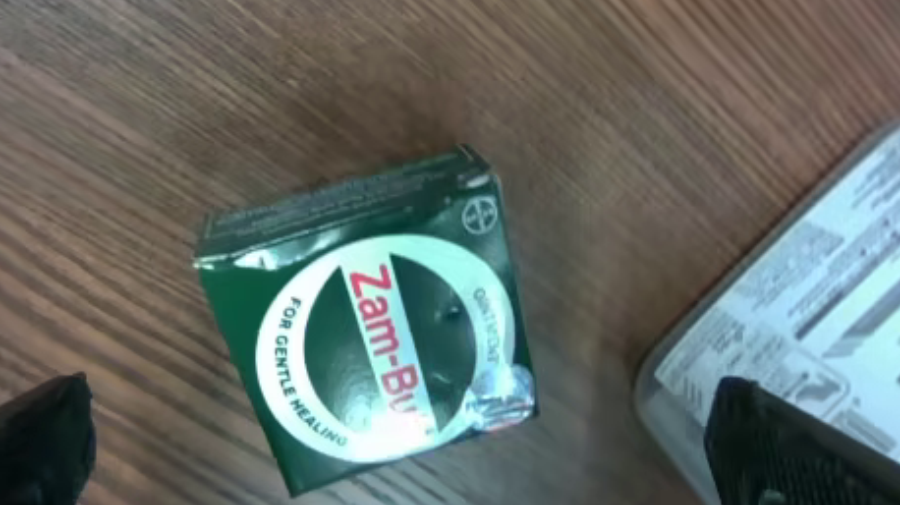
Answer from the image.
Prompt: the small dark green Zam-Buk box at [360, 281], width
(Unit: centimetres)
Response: 6

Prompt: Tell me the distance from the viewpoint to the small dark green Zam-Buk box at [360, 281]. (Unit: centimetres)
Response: 13

